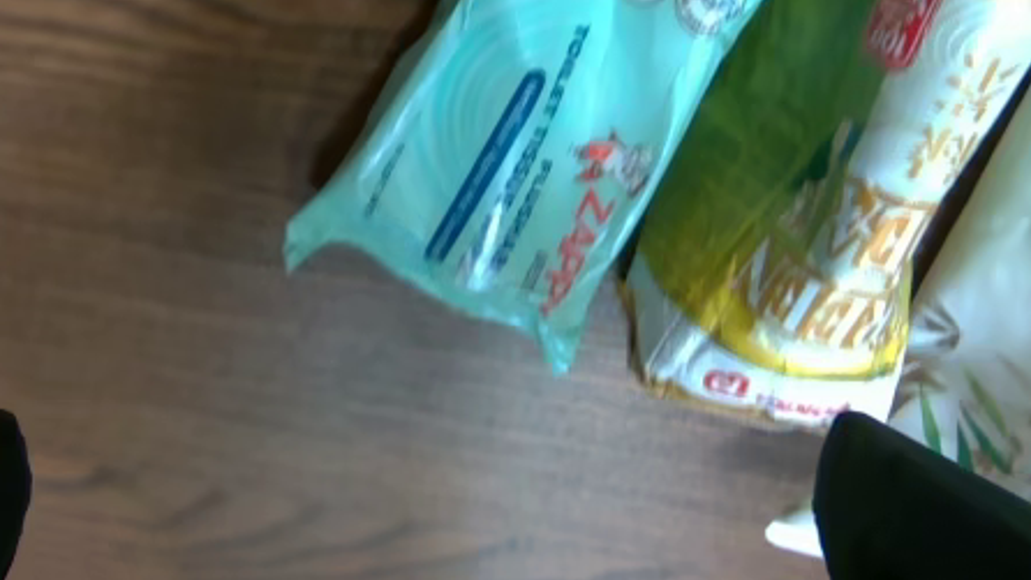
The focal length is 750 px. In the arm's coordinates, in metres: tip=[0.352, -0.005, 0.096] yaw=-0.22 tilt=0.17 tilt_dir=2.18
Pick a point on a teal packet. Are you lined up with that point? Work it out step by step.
Teal packet: pixel (488, 188)
Spot straight below the gripper: (447, 231)
Offset right in the image ≈ 0.008 m
Offset up in the image ≈ 0.011 m
Image right, in the arm's axes = (cos(yaw), sin(yaw)) = (cos(-0.22), sin(-0.22)) = (0.976, -0.218)
Image up, in the arm's axes = (-sin(yaw), cos(yaw)) = (0.218, 0.976)
Move = offset right * image right + offset up * image up = 0.008 * (0.976, -0.218) + 0.011 * (0.218, 0.976) = (0.010, 0.009) m
New position = tip + move = (0.352, -0.005) + (0.010, 0.009) = (0.362, 0.004) m
Length of the move = sqrt(0.010^2 + 0.009^2) = 0.013 m
Lined up (within 0.02 m)? 0.013 < 0.02, so yes
